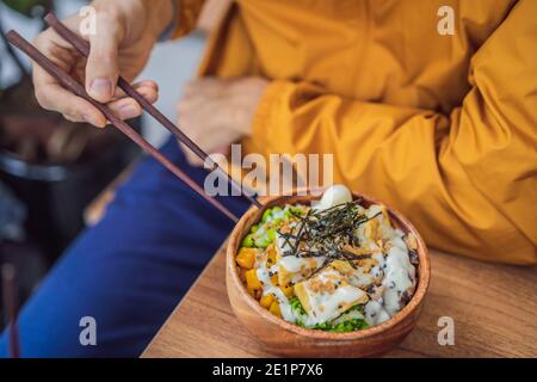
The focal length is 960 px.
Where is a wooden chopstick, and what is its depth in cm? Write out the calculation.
Pixel: (111, 116)
Opposite edges: (8, 32), (235, 221)
Size in the image = √((235 − 8)² + (221 − 32)²) = 295 px
Physical size ≈ 22.0 cm
Depth = focal length × physical size / size in the image = 960 × 22.0 / 295 = 71.6 cm
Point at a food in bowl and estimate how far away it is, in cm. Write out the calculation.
Pixel: (328, 264)
Opposite edges: (235, 257), (414, 271)
Size in the image = √((414 − 235)² + (271 − 257)²) = 180 px
Physical size ≈ 13.0 cm
Depth = focal length × physical size / size in the image = 960 × 13.0 / 180 = 69.3 cm
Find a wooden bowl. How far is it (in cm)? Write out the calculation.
Pixel: (314, 338)
Opposite edges: (228, 285), (417, 316)
Size in the image = √((417 − 228)² + (316 − 285)²) = 192 px
Physical size ≈ 13.2 cm
Depth = focal length × physical size / size in the image = 960 × 13.2 / 192 = 66.0 cm
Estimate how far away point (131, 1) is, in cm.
86.1
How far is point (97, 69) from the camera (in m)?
0.75
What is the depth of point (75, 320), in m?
0.93
